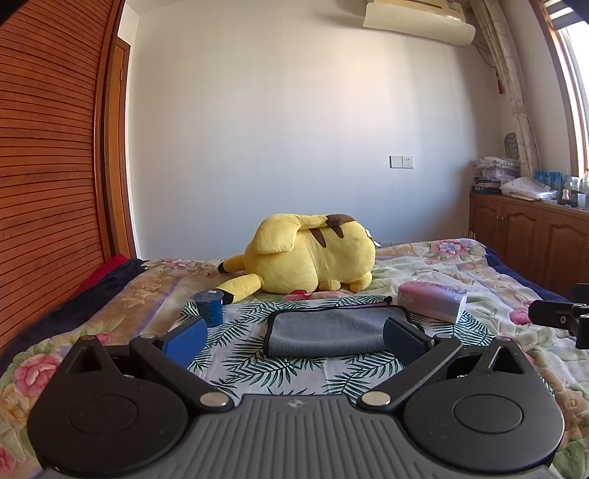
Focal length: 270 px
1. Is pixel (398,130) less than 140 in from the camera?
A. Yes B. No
A. Yes
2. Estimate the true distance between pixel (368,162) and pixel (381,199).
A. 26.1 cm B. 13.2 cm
A. 26.1 cm
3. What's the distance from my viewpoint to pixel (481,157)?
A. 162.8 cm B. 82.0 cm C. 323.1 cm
A. 162.8 cm
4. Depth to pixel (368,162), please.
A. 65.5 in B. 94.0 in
A. 65.5 in
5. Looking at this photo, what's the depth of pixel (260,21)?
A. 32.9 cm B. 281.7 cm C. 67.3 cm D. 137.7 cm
D. 137.7 cm
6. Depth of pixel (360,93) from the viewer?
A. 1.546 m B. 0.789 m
A. 1.546 m
